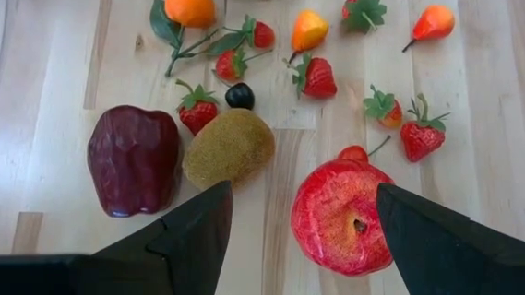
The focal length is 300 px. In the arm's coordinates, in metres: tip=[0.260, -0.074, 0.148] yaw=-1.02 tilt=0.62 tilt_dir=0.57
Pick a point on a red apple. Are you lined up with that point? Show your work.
Red apple: at (340, 218)
Going straight down, the gripper lands at: (297, 208)
Gap right in the image ~ 0.025 m
Gap up in the image ~ -0.006 m
Image right, in the arm's axes = (cos(yaw), sin(yaw)) = (cos(-1.02), sin(-1.02)) = (0.523, -0.852)
Image up, in the arm's axes = (-sin(yaw), cos(yaw)) = (0.852, 0.523)
Move = gap right * image right + gap up * image up = 0.025 * (0.523, -0.852) + (-0.006) * (0.852, 0.523) = (0.008, -0.024) m
New position = tip + move = (0.260, -0.074) + (0.008, -0.024) = (0.268, -0.098) m
Length of the move = sqrt(0.008**2 + (-0.024)**2) = 0.025 m
Lined up (within 0.02 m)? 0.025 >= 0.02, so no
